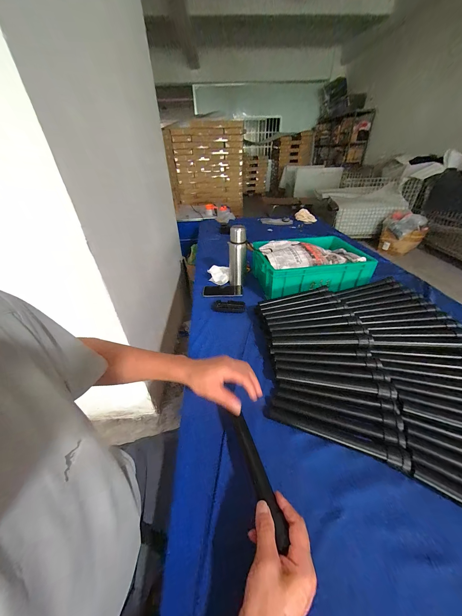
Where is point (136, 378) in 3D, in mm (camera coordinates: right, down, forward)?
(-181, 135, 416)

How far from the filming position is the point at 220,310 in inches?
30.44

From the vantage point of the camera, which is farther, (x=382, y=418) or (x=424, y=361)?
(x=424, y=361)

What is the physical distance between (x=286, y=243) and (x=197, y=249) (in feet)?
2.286

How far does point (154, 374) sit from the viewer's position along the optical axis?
1.339 ft

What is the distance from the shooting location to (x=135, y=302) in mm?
896

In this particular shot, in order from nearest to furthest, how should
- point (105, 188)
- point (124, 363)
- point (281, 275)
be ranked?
point (124, 363), point (105, 188), point (281, 275)

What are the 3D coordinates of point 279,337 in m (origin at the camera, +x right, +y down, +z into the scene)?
(0.130, 0.078, 0.584)

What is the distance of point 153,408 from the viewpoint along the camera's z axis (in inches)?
44.13

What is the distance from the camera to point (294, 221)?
1630 millimetres

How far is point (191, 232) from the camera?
5.989 ft

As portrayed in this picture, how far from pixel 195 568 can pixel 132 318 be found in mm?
773

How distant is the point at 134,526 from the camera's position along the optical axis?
1.189 feet

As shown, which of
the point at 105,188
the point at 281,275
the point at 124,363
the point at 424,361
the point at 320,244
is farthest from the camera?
the point at 320,244

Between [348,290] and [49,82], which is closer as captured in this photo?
[49,82]

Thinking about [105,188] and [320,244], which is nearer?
[105,188]

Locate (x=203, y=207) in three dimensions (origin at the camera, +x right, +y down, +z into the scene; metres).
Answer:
(-0.230, -0.850, 1.844)

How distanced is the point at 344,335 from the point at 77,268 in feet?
2.623

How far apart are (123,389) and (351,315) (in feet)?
3.381

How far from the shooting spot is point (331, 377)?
19.78 inches

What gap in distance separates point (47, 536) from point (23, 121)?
1.601ft

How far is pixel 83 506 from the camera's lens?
256mm

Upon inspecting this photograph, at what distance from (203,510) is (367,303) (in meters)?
0.684
